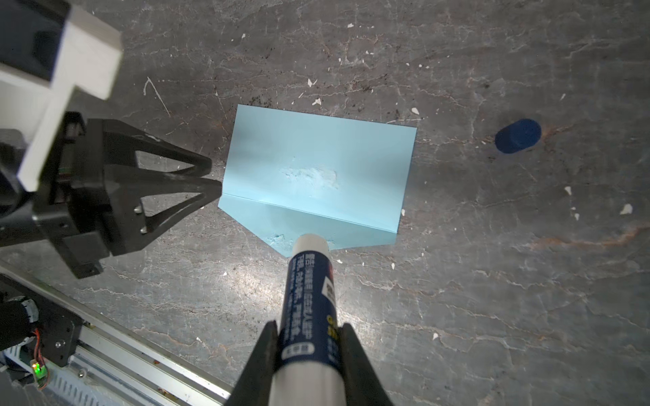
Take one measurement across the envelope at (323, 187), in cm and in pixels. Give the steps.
Actual size ≈ 22.0 cm
Edges: (224, 175), (403, 198)
Size in the image = √((403 − 224)² + (198 − 175)²) = 180 px
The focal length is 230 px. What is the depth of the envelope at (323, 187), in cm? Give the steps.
Distance = focal length × actual size / size in the image = 230 × 22.0 / 180 = 28.1 cm
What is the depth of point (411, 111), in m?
0.251
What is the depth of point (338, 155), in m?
0.265
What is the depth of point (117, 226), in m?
0.157
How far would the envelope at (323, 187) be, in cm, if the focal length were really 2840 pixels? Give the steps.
Distance = focal length × actual size / size in the image = 2840 × 22.0 / 180 = 347.1 cm
